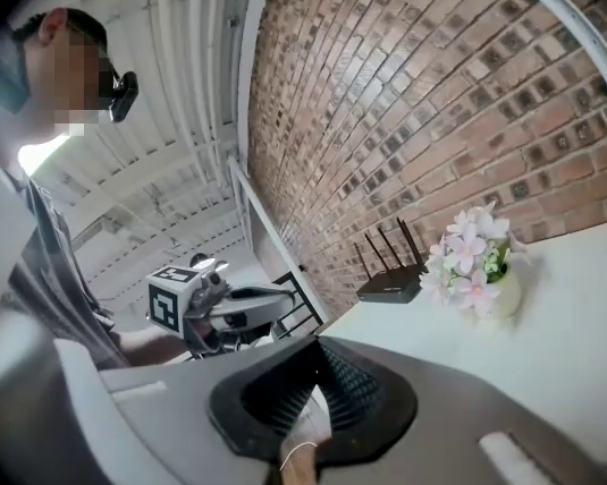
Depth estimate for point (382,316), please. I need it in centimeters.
45 cm
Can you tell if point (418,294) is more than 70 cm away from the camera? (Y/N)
N
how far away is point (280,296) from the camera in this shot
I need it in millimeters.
194 mm
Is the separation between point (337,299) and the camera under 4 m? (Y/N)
Y
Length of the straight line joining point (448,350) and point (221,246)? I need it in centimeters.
519 cm
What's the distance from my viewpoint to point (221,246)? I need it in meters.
4.70 m
